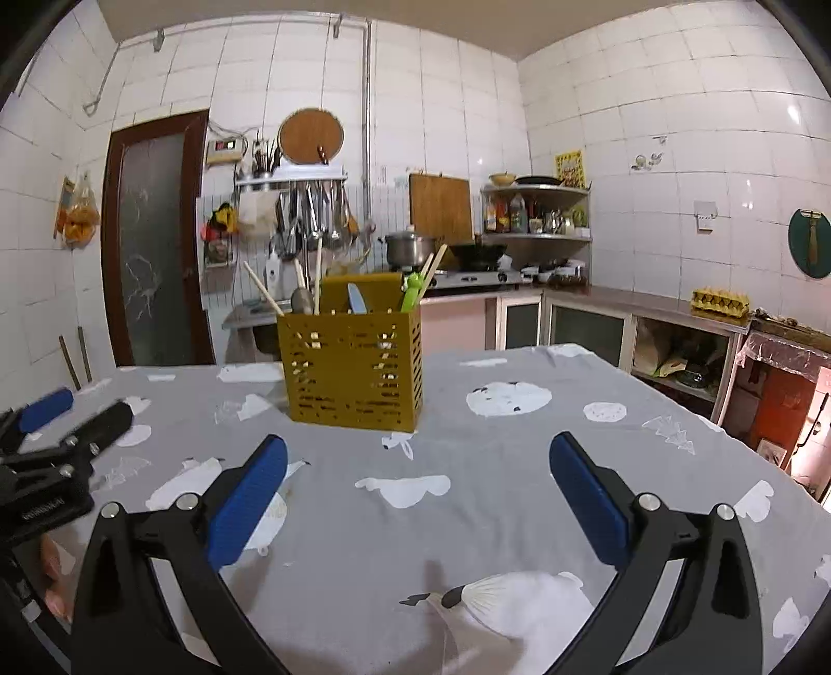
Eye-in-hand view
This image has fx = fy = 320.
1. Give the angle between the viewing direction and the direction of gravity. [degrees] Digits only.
75
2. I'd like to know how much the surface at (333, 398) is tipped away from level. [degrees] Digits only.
88
